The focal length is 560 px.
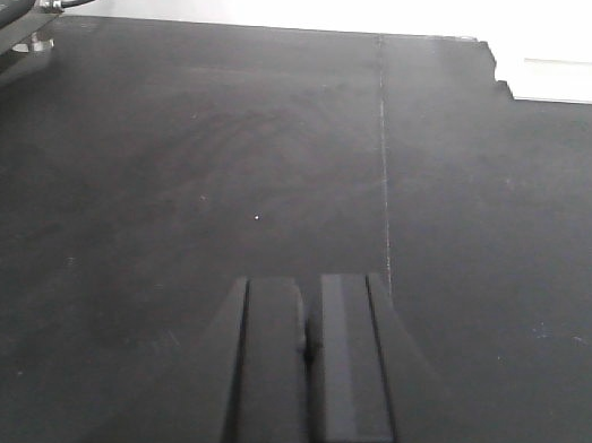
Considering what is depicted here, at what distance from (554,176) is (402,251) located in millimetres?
168

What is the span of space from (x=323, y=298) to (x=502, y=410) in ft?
0.70

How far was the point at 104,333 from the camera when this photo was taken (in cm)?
31.3

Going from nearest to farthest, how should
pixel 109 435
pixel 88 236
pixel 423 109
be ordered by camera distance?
pixel 109 435 → pixel 88 236 → pixel 423 109

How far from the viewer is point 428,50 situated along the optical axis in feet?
2.26

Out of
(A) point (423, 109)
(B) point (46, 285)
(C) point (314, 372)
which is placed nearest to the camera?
(C) point (314, 372)

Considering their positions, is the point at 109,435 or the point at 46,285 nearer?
the point at 109,435

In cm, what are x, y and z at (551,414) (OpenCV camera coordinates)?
(12.3, 9.3, 27.8)

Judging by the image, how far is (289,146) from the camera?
48.4cm

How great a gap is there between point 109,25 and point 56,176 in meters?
0.39

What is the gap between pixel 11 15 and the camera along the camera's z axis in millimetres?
574

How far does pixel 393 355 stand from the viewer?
87 mm

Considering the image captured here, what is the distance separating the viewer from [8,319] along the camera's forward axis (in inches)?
12.66

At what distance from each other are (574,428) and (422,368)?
231 millimetres

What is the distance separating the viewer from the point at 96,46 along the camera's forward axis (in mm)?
676

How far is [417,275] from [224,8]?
54.8 cm

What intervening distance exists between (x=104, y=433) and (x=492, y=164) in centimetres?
44.3

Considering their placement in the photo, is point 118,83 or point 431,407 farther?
point 118,83

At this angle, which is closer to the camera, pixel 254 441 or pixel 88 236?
pixel 254 441

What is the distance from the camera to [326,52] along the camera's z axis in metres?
0.68

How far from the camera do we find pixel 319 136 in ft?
1.64

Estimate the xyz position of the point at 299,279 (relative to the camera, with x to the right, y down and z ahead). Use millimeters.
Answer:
(2, 36, 350)

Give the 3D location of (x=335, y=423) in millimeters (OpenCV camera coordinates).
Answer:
(5, 27, 76)
